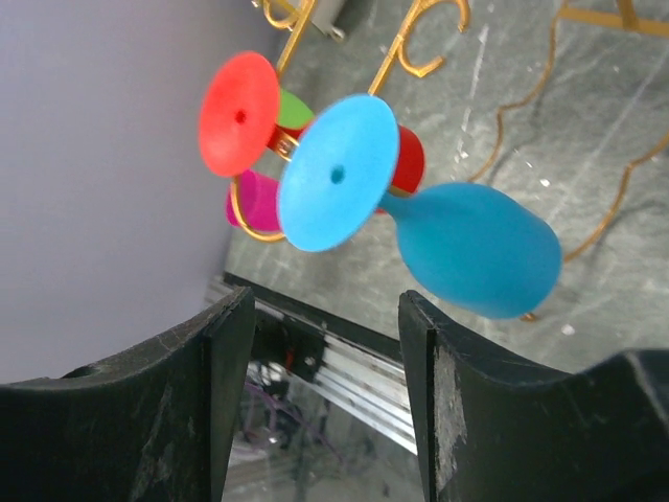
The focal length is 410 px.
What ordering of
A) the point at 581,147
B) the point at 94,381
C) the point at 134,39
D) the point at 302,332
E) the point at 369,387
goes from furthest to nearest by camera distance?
the point at 134,39 → the point at 302,332 → the point at 369,387 → the point at 581,147 → the point at 94,381

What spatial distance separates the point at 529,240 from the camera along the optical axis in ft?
0.80

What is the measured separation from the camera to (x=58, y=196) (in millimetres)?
692

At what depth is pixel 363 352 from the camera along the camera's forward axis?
1.930 feet

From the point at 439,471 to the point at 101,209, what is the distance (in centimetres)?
80.5

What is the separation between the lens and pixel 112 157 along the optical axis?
2.427 feet

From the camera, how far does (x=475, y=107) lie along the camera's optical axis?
53.0cm

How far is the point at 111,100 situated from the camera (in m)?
0.72

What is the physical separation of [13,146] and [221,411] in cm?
75.0

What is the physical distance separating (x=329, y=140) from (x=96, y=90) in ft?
2.29

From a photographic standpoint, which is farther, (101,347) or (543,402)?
(101,347)

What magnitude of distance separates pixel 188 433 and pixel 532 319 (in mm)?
424

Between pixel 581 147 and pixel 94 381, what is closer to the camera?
pixel 94 381

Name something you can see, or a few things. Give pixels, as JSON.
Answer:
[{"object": "blue glass", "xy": [476, 251]}]

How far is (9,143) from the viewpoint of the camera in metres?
0.64

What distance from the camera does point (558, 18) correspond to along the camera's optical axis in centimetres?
47.3

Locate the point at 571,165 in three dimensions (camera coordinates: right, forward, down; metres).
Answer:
(0.245, 0.436, -0.088)

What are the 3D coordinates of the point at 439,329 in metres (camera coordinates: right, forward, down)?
(0.024, 0.102, 0.020)
